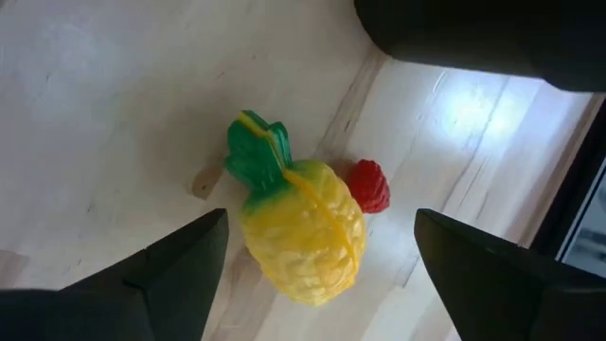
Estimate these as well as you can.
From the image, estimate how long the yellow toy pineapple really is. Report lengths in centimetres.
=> 7.8 centimetres.
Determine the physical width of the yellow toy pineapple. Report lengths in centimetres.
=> 4.2 centimetres.
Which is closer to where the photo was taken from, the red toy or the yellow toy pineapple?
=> The yellow toy pineapple.
